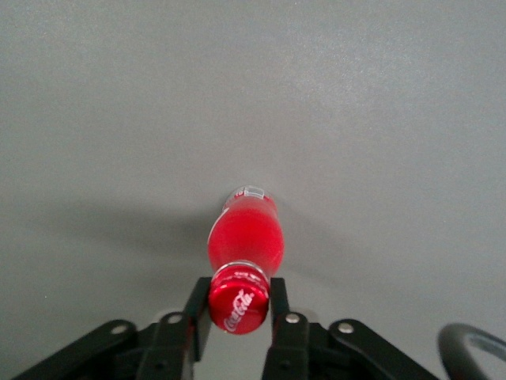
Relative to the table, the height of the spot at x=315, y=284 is 0 cm.
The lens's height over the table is 30 cm.
